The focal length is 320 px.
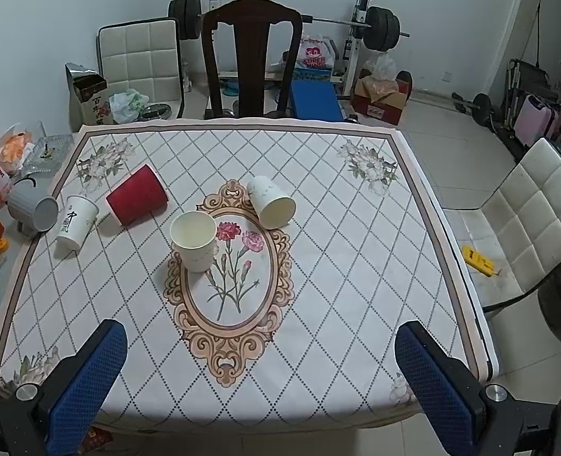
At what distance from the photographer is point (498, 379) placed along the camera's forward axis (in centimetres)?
114.2

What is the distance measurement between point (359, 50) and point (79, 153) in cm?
210.0

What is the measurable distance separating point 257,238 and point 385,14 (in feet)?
6.530

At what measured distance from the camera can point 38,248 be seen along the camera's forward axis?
0.534m

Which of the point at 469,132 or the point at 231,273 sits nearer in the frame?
the point at 231,273

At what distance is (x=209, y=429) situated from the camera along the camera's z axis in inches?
16.25

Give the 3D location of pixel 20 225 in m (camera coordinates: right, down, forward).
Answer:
(-0.574, -0.006, 0.549)

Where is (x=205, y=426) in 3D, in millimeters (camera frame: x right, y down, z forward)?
(-107, 293, 406)

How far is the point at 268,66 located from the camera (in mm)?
2321

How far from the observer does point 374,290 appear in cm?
55.7

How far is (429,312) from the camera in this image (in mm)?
537

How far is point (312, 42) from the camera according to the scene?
6.495 ft

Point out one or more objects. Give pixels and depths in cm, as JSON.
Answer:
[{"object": "patterned tablecloth", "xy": [315, 320], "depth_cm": 51.3}, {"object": "white padded chair", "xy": [536, 215], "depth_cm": 88.4}, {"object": "red ribbed cup", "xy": [136, 194], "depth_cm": 56.2}, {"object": "grey ribbed mug", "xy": [33, 205], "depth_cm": 50.9}, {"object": "white paper cup", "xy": [196, 239], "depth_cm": 48.8}]

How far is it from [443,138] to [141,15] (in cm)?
244.6

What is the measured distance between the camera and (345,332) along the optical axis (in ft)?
1.652

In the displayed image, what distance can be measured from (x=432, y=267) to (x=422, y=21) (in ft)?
8.176

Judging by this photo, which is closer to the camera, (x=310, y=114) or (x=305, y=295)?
(x=305, y=295)

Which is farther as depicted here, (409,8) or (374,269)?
(409,8)
